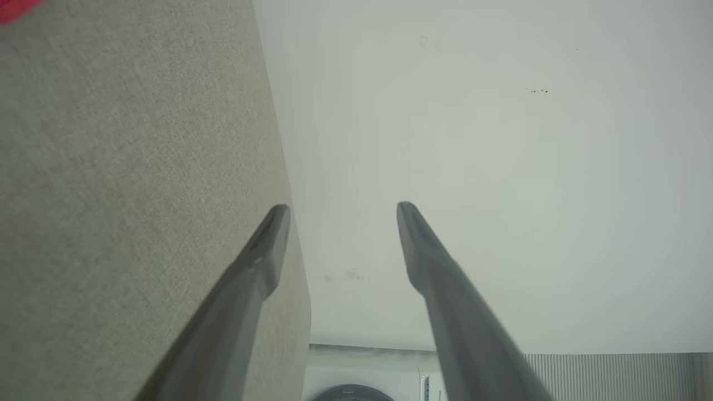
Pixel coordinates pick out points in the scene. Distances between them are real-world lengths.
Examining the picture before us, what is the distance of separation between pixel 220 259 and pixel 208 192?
0.202ft

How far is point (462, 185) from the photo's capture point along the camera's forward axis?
27.72 inches

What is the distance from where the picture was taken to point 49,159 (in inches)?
4.25

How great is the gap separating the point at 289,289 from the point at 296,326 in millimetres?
94

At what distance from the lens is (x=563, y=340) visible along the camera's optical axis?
1.089 m

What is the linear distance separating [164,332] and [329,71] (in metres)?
0.517

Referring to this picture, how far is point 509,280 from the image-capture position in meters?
0.917

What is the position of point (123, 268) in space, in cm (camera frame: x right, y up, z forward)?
(-12.6, -4.2, 14.5)

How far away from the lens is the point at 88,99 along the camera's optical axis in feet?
0.402

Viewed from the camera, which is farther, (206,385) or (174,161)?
(174,161)

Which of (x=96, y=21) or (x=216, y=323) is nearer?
(x=216, y=323)

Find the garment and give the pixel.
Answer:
(16,7)

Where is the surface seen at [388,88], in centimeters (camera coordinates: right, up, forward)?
(7.3, 21.8, 57.1)

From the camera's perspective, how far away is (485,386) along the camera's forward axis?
50 millimetres

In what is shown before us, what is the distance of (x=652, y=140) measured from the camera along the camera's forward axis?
1.978ft

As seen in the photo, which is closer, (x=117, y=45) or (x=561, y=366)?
(x=117, y=45)

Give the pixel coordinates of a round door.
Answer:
(352, 395)

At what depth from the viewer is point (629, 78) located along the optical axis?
53.0 centimetres

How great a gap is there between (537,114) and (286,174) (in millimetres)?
555
